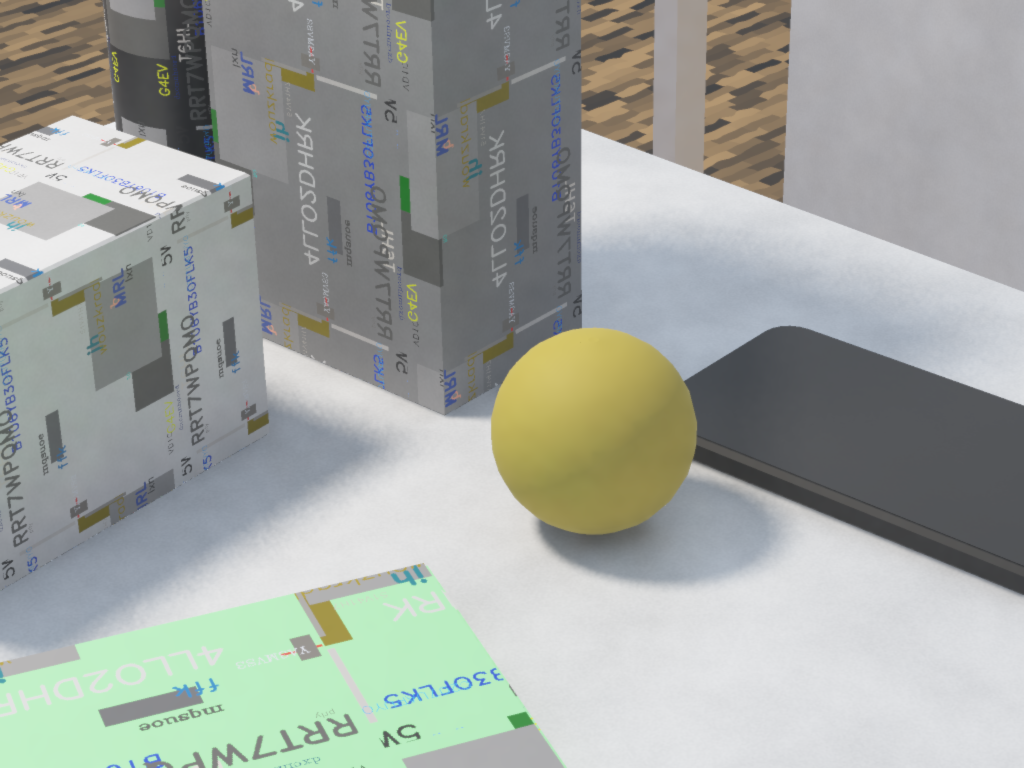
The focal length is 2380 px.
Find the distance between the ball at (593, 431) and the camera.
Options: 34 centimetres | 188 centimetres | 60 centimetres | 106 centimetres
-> 60 centimetres
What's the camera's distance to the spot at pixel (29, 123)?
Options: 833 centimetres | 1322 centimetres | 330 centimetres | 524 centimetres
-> 330 centimetres
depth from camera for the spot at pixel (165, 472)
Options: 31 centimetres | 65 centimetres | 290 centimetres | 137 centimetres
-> 65 centimetres
